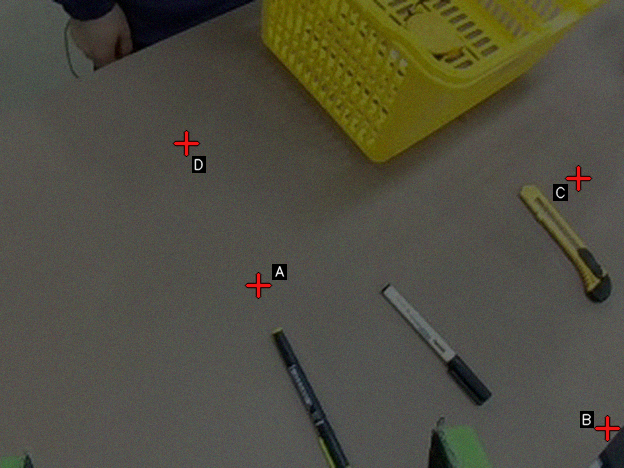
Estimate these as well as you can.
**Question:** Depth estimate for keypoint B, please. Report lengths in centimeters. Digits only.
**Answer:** 64.3

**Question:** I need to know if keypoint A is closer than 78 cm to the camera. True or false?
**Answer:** true

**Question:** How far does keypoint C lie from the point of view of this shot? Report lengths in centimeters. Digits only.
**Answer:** 77.3

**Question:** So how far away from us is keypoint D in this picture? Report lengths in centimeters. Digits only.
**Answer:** 65.5

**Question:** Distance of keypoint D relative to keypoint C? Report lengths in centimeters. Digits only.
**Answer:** 44.2

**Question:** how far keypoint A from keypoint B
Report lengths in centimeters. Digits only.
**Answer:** 37.4

